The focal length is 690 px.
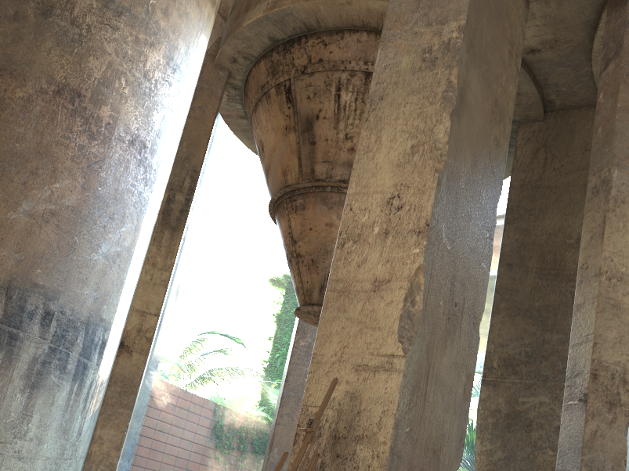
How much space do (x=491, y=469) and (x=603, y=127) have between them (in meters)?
3.49

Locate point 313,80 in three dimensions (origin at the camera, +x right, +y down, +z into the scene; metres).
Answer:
(-0.01, -1.65, 7.76)

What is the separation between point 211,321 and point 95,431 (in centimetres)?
1724

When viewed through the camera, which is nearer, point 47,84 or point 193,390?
point 47,84

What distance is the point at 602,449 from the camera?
446 cm

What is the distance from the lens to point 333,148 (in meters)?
7.66

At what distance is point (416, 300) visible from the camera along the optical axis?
4036mm

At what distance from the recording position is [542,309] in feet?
23.8

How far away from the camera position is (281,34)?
7891 mm

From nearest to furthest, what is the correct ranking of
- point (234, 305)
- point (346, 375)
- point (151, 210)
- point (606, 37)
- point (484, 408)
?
point (346, 375), point (606, 37), point (484, 408), point (151, 210), point (234, 305)

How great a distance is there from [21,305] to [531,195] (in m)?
6.55

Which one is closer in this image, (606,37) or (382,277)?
(382,277)

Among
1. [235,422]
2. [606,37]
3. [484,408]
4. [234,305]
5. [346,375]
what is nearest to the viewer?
[346,375]

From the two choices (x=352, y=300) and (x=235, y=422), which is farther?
(x=235, y=422)

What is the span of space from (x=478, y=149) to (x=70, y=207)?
6.67 m

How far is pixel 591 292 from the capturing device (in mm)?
4986

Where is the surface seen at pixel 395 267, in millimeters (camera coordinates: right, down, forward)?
(480, 197, 4136)

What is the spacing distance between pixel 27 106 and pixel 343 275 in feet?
23.1

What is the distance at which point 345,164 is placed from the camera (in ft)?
25.0

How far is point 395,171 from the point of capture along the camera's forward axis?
4.47 m

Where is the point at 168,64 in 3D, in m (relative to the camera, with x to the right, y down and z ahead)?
(-2.41, -2.78, 11.70)

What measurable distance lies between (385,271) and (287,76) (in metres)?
4.34

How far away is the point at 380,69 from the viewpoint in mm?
4958
